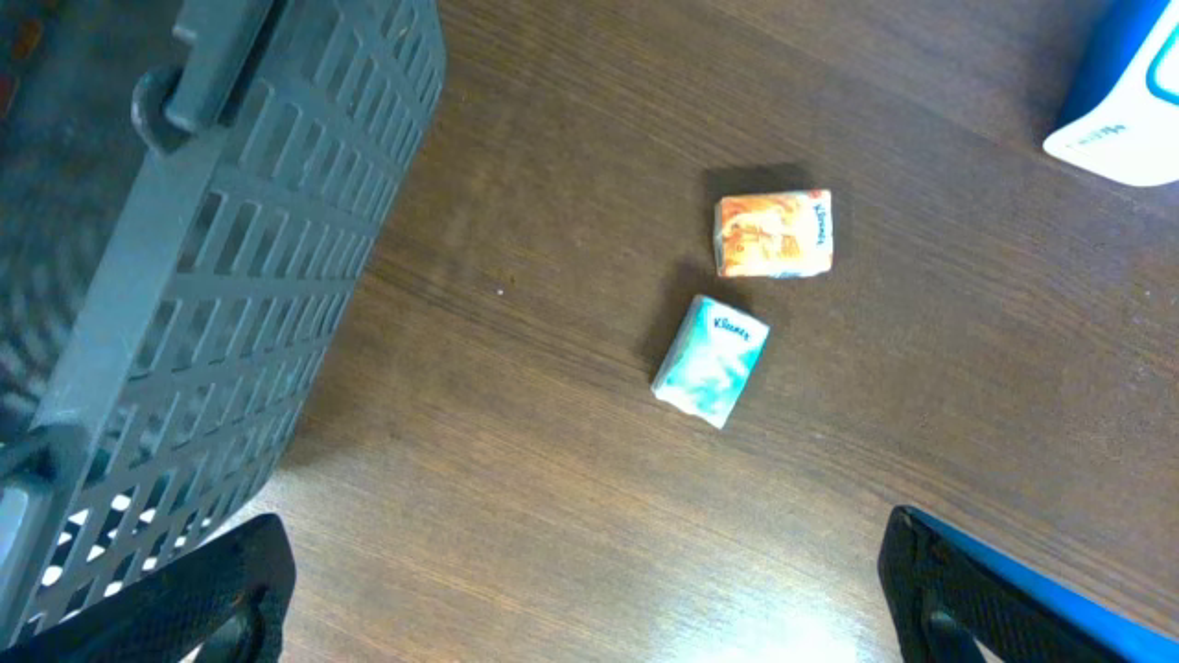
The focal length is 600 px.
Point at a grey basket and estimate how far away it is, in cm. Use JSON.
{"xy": [170, 334], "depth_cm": 19.4}
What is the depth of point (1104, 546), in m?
0.436
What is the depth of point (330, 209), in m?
0.290
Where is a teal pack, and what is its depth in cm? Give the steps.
Pixel: (713, 356)
Opposite edges: (685, 412), (735, 309)
Apparent span = √((735 - 685)² + (412 - 309)²) = 114 px
Physical span ≈ 7.5 cm
Depth = focal length × physical span / apparent span = 600 × 7.5 / 114 = 39.5 cm
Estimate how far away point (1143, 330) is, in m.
0.432
